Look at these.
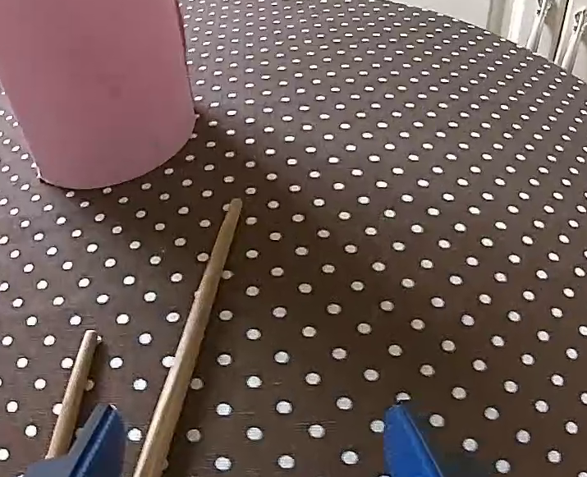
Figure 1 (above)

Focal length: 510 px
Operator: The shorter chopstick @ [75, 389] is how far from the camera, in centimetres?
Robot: 14.0
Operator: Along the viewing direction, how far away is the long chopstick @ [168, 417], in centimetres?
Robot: 13.6
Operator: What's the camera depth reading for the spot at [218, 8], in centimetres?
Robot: 33.8
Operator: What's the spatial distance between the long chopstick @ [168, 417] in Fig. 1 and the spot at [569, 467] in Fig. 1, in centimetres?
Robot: 12.0
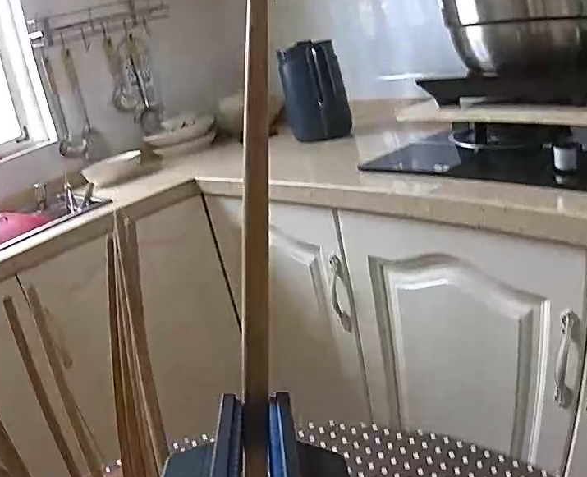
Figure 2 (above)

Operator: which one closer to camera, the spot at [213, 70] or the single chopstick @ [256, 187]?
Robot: single chopstick @ [256, 187]
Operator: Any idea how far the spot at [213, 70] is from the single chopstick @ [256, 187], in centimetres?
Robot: 171.2
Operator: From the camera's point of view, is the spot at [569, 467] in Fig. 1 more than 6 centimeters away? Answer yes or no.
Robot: Yes
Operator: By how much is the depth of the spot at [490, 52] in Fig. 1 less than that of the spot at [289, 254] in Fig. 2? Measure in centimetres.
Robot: 66.8
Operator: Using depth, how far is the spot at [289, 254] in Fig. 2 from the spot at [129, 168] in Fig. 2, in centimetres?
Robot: 61.0
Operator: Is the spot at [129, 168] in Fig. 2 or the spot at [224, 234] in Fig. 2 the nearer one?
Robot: spot at [224, 234] in Fig. 2
